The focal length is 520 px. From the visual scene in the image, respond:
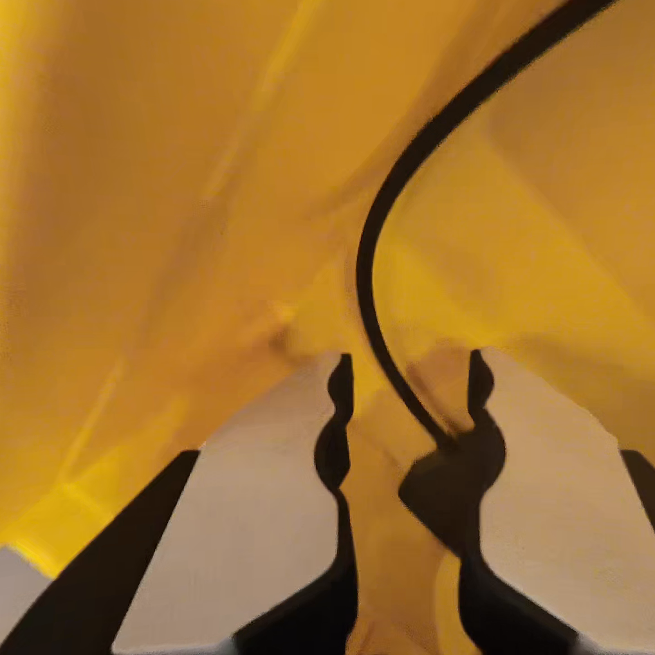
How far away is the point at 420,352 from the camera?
0.16 metres

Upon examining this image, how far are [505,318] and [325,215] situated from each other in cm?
5.7

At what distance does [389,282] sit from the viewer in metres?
0.15

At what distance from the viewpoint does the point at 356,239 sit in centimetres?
15.2

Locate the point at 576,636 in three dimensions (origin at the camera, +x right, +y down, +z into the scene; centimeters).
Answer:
(3.0, 3.7, 5.4)

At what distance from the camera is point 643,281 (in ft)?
0.38

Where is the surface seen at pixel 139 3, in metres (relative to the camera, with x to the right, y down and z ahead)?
(-0.012, -0.021, 0.041)

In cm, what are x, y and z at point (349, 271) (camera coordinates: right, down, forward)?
(0.8, -1.5, 15.8)

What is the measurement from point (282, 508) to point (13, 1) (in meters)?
0.07

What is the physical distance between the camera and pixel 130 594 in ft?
0.23

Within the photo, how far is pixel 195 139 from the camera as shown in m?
0.06

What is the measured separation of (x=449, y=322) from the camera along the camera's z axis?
5.82 inches

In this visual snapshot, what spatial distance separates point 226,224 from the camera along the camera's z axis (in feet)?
0.27

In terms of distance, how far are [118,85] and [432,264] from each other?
107mm

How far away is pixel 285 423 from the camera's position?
0.10m
